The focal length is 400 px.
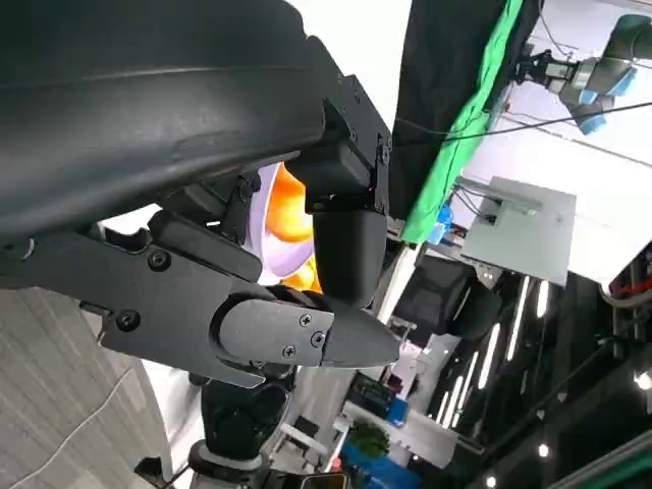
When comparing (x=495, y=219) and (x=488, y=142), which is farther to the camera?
(x=488, y=142)

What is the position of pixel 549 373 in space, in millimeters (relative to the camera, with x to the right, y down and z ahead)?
(2519, 1476, 4593)

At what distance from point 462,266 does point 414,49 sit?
1585mm

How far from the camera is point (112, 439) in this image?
1.553 m

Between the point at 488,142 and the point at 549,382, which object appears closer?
the point at 488,142

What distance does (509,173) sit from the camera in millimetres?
2220

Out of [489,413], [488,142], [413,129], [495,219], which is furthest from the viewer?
[489,413]

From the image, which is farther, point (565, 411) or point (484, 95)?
point (565, 411)

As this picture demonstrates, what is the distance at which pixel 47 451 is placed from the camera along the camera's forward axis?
4.115 ft

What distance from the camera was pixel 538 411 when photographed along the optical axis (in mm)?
4197

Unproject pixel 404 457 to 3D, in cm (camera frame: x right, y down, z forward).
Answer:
(102.6, 296.8, 556.0)

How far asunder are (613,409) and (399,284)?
293.8cm

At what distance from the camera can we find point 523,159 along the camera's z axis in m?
2.139

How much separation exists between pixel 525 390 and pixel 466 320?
3.380m

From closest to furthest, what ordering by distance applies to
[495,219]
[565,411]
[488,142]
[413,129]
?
1. [413,129]
2. [495,219]
3. [488,142]
4. [565,411]

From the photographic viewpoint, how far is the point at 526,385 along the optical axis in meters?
4.929

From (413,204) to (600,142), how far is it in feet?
4.594

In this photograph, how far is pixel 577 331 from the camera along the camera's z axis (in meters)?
4.227

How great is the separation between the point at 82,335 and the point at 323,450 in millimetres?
3531

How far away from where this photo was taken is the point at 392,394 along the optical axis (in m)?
5.690

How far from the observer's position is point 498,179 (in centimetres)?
172.9

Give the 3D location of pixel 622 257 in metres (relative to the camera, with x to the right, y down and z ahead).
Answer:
(1.625, 0.062, 2.212)

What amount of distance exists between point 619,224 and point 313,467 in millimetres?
3885
